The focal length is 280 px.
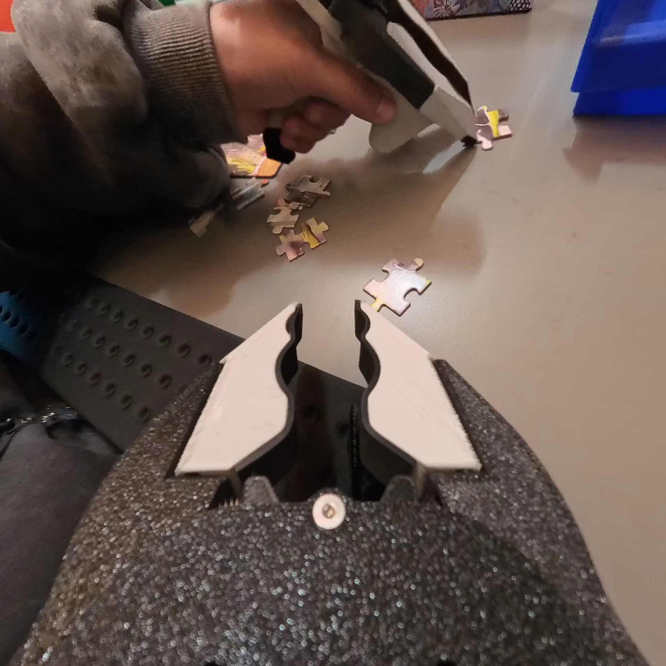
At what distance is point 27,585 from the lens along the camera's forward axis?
0.461 feet

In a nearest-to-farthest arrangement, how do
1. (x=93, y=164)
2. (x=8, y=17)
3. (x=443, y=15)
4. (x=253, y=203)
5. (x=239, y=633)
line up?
(x=239, y=633) → (x=93, y=164) → (x=253, y=203) → (x=443, y=15) → (x=8, y=17)

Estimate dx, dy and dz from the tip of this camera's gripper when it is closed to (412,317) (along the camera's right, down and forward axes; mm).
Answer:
(51, 5, 26)

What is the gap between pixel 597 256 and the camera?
0.16 m

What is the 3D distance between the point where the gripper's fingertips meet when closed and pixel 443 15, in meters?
0.38

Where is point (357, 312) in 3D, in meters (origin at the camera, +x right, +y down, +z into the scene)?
(0.012, -0.010, 0.132)

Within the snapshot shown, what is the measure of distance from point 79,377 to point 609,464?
332mm

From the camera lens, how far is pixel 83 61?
0.16 m

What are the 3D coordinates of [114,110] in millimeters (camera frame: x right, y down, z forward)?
(-136, -139, 174)

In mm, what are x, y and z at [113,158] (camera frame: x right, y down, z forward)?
(-157, -126, 200)

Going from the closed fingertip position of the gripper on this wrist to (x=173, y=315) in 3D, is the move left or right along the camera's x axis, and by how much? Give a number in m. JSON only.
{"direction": "left", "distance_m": 0.126}

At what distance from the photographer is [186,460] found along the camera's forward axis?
64mm

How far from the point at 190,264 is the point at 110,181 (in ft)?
0.27

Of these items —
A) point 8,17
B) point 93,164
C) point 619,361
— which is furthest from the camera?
point 8,17

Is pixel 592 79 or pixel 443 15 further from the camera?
pixel 443 15

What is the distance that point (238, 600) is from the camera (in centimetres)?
4.1

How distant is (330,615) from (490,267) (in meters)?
0.19

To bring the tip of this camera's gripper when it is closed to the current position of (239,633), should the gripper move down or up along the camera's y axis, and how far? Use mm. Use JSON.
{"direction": "down", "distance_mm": 57}

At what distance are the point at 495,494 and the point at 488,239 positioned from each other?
0.564 ft

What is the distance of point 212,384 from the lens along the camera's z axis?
0.09m

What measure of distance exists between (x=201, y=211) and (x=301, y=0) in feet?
0.64

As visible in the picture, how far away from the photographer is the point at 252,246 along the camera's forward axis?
24.9 centimetres

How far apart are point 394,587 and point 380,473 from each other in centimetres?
3.2

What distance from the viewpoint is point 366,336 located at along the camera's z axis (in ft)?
0.35

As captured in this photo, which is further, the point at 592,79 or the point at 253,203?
the point at 253,203

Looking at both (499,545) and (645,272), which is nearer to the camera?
(499,545)

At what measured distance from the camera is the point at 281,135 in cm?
22.2
